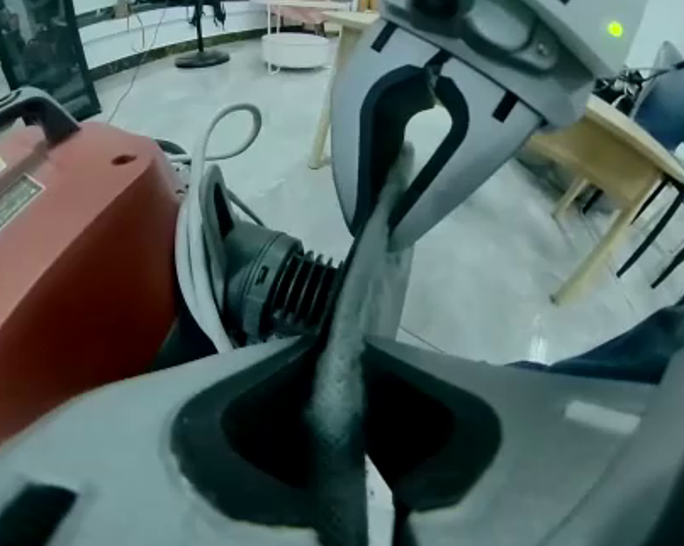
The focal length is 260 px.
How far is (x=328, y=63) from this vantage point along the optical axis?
58.01 inches

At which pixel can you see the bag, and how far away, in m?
[372, 241], 0.120 m

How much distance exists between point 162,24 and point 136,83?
29.97 inches

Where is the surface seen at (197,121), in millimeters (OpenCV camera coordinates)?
(-625, -624, 863)

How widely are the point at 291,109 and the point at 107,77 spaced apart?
159.9 centimetres

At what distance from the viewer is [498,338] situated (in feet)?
1.861

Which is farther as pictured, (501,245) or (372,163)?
(501,245)

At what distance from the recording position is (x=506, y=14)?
0.060m

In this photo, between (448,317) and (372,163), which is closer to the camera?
(372,163)

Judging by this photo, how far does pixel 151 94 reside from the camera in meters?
0.960

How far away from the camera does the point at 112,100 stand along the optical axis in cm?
89.0

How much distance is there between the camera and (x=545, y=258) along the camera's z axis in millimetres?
721

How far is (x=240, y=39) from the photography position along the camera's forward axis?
68.59 inches

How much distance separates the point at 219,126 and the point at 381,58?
41.39 inches

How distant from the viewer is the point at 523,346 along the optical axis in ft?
1.840

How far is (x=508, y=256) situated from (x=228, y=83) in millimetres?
1590

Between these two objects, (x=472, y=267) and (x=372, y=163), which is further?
(x=472, y=267)

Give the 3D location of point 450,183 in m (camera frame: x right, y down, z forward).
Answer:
(0.050, -0.039, 0.107)
